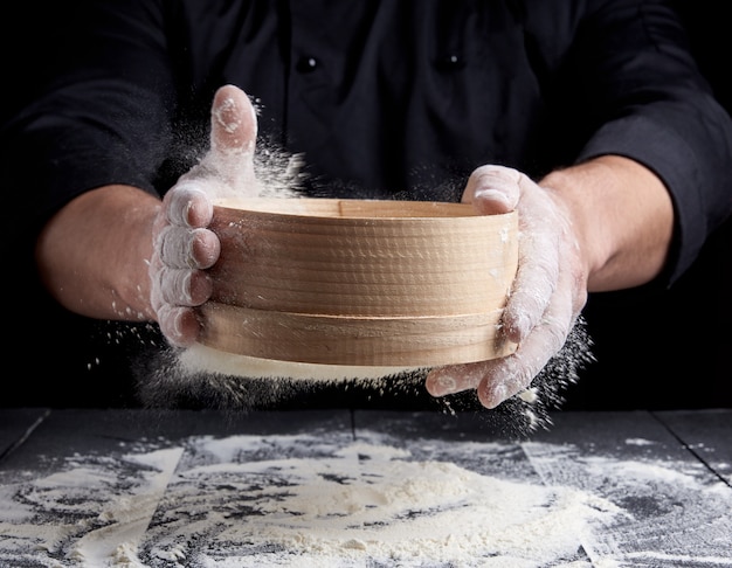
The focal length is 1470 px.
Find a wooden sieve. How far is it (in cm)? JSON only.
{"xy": [359, 282], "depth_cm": 79.6}
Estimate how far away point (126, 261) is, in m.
1.022
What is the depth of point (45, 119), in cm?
118.2
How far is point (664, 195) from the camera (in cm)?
115.6
